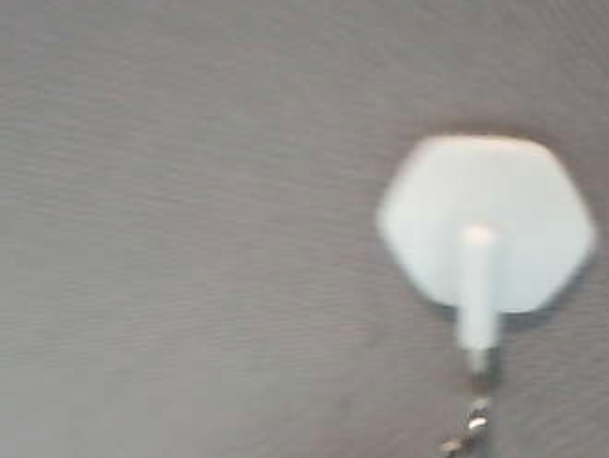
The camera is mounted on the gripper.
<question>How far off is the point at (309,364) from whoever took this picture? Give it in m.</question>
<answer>About 0.165 m.</answer>
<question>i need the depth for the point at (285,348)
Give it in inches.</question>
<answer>6.5 in.</answer>
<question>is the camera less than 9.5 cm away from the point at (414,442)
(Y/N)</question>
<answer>N</answer>
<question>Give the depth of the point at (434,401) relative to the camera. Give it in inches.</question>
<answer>Roughly 6.2 in.</answer>
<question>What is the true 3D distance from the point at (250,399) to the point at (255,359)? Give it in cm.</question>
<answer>About 1.1 cm apart.</answer>
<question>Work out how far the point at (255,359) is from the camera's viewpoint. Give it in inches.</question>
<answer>It's about 6.7 in away.</answer>
